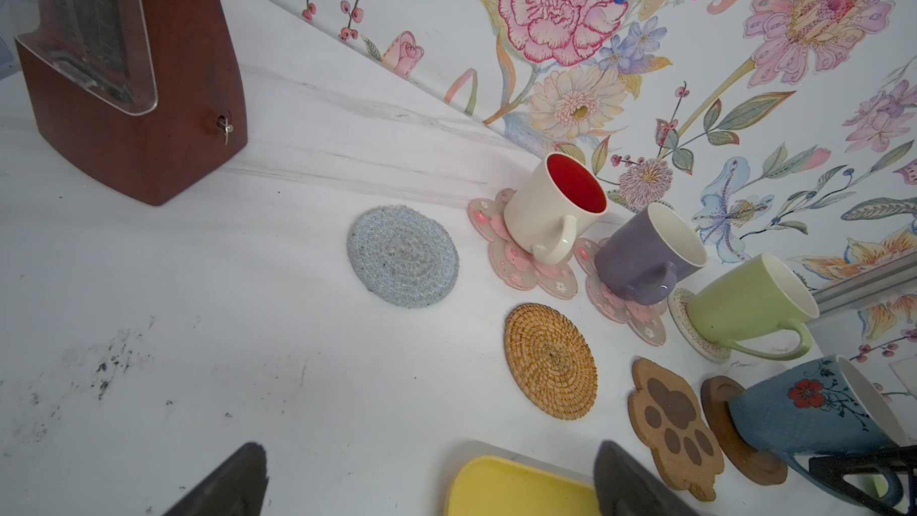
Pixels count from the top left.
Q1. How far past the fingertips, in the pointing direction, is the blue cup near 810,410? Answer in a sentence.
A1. Measured along the approach axis, the fingertips are short of the blue cup near 810,410 by 164 millimeters.

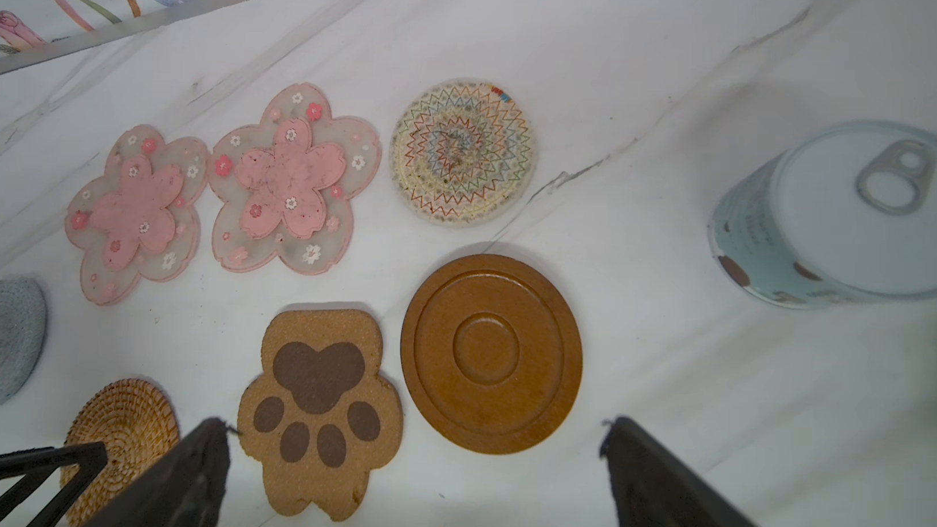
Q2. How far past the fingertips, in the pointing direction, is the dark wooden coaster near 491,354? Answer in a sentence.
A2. Measured along the approach axis, the fingertips are short of the dark wooden coaster near 491,354 by 115 millimeters.

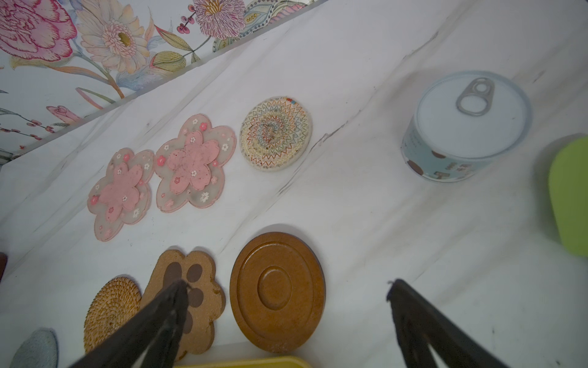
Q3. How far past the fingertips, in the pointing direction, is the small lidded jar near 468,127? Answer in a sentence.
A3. Measured along the approach axis, the fingertips are short of the small lidded jar near 468,127 by 95 millimeters.

